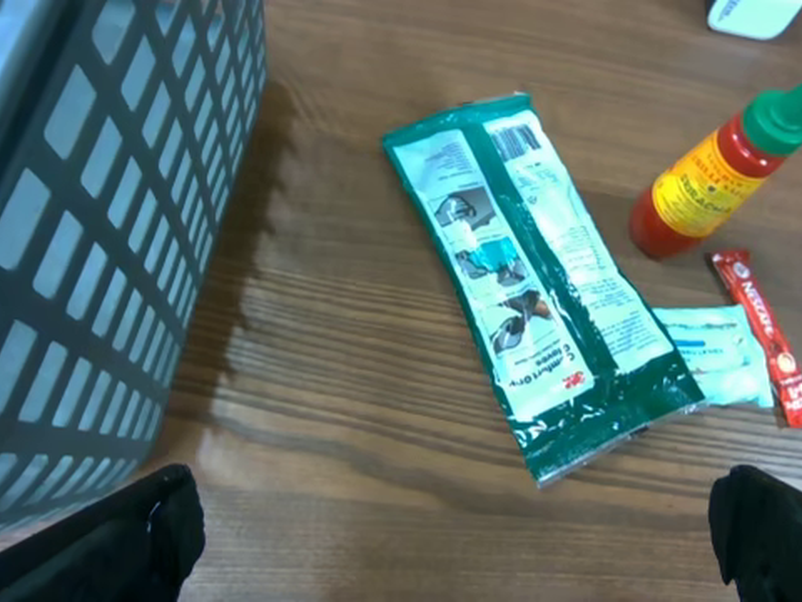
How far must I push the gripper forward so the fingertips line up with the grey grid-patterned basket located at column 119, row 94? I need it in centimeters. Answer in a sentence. The forward offset of the grey grid-patterned basket located at column 119, row 94 from the gripper's fingertips along the tool axis is 13.8 centimeters.
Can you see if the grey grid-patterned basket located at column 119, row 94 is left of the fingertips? yes
